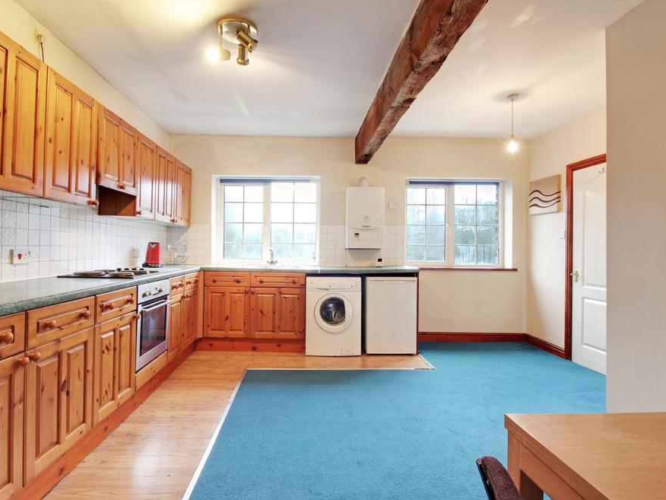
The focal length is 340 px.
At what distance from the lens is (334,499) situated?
60.0 inches

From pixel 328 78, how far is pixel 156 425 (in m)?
2.81

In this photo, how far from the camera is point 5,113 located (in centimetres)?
154

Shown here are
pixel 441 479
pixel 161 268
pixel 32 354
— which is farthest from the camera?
pixel 161 268

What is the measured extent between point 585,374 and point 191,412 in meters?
3.47

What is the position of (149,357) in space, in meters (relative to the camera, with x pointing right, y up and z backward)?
(-1.35, -0.79, -2.44)

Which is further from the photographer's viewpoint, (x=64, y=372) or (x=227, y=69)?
(x=227, y=69)

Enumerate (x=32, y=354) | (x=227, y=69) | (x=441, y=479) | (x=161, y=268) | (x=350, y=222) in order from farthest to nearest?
(x=350, y=222), (x=161, y=268), (x=227, y=69), (x=441, y=479), (x=32, y=354)

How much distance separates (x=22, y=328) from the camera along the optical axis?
1300mm

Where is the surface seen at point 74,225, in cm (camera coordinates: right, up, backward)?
(-196, 18, -249)

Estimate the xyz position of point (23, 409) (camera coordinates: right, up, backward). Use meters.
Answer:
(-1.24, -0.64, -1.31)

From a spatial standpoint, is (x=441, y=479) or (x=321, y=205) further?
(x=321, y=205)

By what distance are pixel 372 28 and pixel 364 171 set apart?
215 cm

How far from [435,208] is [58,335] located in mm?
4037

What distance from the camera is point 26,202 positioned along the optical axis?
205 cm

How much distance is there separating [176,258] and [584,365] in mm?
4616

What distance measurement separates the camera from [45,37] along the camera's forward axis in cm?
212

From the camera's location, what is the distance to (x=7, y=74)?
155 centimetres

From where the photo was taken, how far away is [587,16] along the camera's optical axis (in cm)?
206

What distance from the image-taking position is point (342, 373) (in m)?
3.11

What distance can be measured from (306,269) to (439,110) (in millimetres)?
2117

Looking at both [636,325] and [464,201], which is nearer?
[636,325]

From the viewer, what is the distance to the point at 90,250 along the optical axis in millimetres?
2674
